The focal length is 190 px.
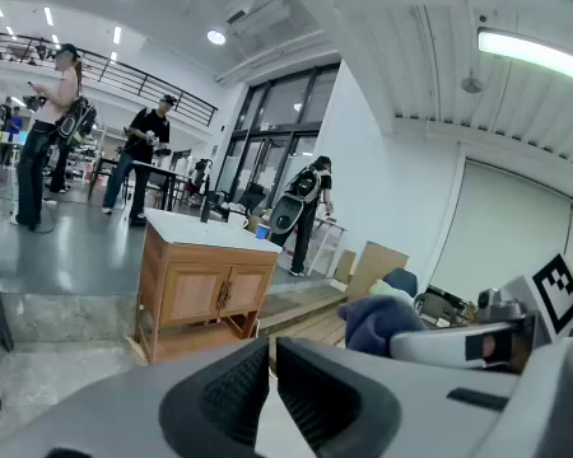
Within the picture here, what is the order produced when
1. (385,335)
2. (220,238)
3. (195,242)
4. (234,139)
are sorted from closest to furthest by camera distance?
1. (385,335)
2. (195,242)
3. (220,238)
4. (234,139)

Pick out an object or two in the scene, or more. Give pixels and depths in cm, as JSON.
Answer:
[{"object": "cabinet", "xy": [203, 291], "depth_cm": 70.4}]

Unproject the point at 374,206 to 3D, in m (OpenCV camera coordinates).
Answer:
(1.273, -0.331, 2.688)

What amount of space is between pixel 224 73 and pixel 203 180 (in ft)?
11.89

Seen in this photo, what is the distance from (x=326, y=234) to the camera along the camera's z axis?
2559 millimetres

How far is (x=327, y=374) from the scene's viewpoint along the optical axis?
2.54 inches

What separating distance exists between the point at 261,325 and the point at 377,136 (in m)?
3.06

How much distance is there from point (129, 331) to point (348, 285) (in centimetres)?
263.2

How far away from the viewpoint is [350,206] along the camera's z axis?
288.4 centimetres

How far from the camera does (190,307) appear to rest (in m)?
0.67

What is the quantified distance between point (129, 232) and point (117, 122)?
4316 mm

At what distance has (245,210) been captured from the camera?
3135 mm

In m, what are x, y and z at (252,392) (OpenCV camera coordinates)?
(-0.015, 0.083, 0.077)

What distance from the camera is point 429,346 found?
11.4 cm

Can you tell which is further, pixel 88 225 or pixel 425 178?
pixel 425 178

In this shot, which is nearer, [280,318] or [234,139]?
[280,318]

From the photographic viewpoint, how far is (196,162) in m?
5.13

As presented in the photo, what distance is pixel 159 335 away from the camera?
2.659ft
